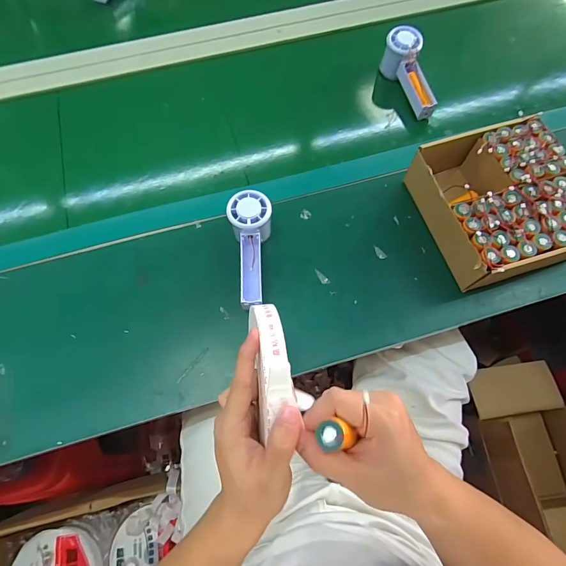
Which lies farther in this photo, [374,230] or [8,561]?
[8,561]

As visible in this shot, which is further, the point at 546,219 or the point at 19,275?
the point at 19,275

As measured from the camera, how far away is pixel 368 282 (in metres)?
0.487

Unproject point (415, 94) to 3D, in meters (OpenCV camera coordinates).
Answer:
(0.221, -0.313, 0.593)

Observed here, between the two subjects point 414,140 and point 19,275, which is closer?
point 19,275

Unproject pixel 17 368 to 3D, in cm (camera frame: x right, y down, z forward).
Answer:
(-33.7, 10.9, 45.2)

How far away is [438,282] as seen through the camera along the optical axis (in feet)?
1.603

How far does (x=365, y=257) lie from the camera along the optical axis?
501 millimetres

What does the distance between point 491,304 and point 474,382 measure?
680mm

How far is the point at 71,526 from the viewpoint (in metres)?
0.781

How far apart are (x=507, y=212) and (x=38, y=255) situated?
63.6 centimetres

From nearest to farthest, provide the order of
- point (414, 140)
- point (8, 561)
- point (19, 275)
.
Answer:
point (19, 275) → point (414, 140) → point (8, 561)

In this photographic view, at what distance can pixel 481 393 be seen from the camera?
101.4 centimetres

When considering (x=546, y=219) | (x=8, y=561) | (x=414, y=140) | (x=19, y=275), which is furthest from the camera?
(x=8, y=561)

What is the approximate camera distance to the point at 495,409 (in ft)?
3.219

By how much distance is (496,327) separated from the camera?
128.6 cm

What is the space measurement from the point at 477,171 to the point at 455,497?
0.425 meters

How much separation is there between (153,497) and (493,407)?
0.903m

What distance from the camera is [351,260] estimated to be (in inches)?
19.66

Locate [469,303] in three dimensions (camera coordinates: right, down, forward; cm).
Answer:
(24.8, 2.7, 47.4)

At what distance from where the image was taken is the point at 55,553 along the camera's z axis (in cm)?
75.4

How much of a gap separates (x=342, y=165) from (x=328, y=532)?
50.0cm

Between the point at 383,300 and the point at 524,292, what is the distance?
0.194m
